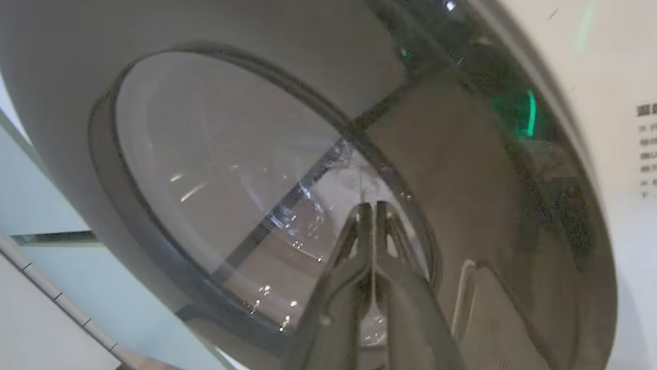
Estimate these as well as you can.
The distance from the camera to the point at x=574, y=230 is 4.9 inches.
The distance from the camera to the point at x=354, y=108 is 5.8 inches.
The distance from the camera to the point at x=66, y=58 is 8.5 inches.
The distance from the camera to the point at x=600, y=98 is 4.3 inches.
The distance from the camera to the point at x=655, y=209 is 4.8 inches.
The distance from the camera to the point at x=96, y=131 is 10.0 inches.
